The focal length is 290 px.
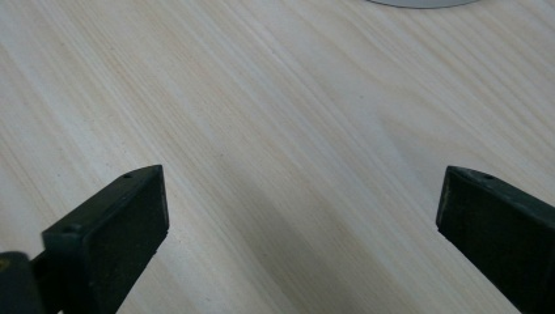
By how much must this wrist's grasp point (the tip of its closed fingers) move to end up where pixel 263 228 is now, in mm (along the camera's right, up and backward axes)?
(-15, -29, -28)

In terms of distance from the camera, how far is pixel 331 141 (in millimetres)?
149

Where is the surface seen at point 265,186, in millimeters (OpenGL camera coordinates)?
(-6, -15, -145)

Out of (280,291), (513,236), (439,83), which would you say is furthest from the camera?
(439,83)

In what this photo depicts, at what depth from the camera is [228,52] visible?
0.16m

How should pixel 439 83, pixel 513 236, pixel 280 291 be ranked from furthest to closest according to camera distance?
pixel 439 83 > pixel 280 291 > pixel 513 236

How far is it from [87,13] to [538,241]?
0.730 feet

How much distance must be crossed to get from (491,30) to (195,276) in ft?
0.69

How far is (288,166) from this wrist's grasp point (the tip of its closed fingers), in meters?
0.03

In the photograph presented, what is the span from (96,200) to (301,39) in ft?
0.44

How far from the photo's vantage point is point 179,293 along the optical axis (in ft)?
0.44

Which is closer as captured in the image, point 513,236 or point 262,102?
point 513,236

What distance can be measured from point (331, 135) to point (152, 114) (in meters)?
0.10

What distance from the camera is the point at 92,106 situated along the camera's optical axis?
153 millimetres

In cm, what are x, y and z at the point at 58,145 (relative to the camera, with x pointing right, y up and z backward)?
(-11.5, 0.6, -14.9)

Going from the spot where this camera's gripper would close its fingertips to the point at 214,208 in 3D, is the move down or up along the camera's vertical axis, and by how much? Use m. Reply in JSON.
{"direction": "down", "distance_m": 0.019}

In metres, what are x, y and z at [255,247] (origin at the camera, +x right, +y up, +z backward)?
(-0.010, -0.044, -0.138)

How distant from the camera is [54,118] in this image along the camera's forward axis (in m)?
0.15

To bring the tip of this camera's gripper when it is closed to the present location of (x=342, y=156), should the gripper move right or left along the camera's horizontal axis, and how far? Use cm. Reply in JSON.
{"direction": "right", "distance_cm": 2.5}

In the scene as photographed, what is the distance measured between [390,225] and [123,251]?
0.12 meters

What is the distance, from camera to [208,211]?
0.465 ft

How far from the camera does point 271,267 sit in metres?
0.14

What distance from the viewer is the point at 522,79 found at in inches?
6.19

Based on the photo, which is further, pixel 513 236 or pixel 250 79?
pixel 250 79

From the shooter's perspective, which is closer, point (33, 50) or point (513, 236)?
point (513, 236)

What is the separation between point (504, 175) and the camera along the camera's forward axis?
0.15m

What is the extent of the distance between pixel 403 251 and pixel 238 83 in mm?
121
